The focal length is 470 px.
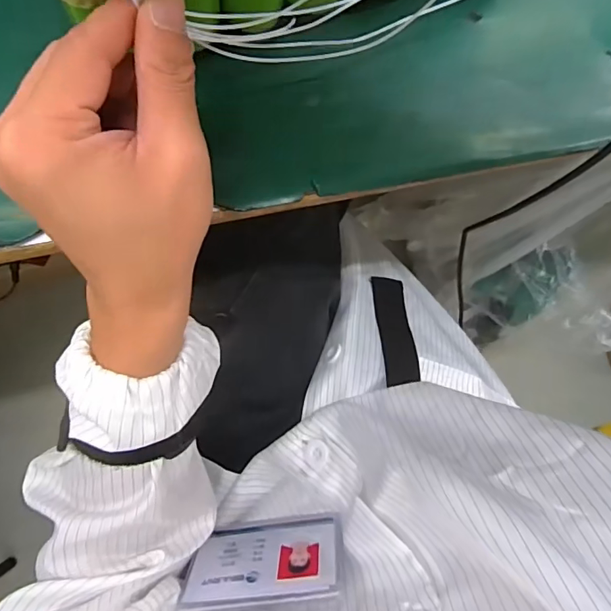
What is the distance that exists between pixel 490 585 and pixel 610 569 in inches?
2.14

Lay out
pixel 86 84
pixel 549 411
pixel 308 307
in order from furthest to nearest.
pixel 549 411
pixel 308 307
pixel 86 84

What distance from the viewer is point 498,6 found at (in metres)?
0.269

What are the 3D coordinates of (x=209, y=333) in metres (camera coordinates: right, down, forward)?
(-0.055, 0.016, 0.267)

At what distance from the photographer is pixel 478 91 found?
11.47 inches

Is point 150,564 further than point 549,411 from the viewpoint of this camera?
No

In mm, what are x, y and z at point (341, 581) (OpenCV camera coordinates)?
(21, 160, 280)

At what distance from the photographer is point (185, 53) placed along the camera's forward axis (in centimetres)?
17.6

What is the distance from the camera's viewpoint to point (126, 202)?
0.165 metres

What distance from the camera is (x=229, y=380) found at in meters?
0.379

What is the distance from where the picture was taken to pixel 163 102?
0.171 metres

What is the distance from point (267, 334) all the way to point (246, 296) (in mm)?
36

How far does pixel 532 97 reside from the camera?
0.294 meters

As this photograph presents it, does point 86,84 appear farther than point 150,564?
No

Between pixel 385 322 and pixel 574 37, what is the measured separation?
0.243 m

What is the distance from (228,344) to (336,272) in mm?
122

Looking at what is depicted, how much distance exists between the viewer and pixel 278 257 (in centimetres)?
38.2

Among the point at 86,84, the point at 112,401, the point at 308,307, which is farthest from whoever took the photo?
the point at 308,307

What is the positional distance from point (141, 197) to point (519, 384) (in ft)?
3.781

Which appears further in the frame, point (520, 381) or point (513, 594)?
point (520, 381)

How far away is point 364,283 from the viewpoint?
1.440 ft

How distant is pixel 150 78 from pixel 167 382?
0.133 meters

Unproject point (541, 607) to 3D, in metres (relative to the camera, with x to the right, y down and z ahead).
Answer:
(0.102, 0.130, 0.210)
